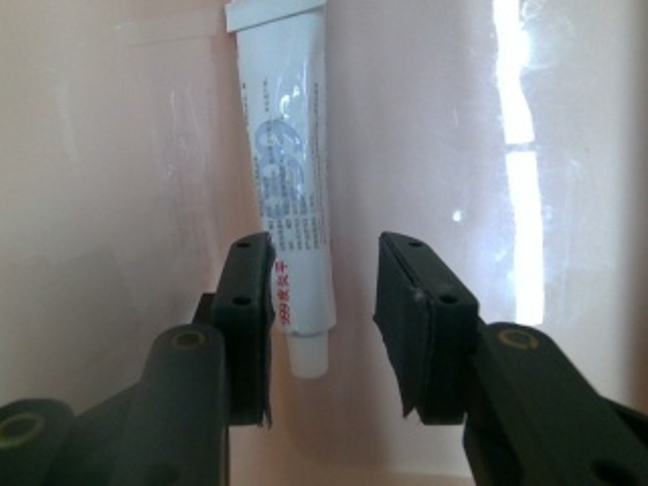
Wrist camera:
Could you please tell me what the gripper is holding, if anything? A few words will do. Nothing at the moment.
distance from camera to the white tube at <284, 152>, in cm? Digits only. 13.6
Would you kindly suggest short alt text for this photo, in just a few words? White tube near black gripper jaws
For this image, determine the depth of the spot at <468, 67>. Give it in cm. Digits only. 15.1
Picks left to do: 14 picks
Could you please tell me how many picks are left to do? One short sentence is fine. There are 14 picks left to do.
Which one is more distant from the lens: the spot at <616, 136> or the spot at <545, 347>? spot at <616, 136>
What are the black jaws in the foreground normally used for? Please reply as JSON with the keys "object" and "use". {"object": "black jaws", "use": "grasping and picking up objects"}
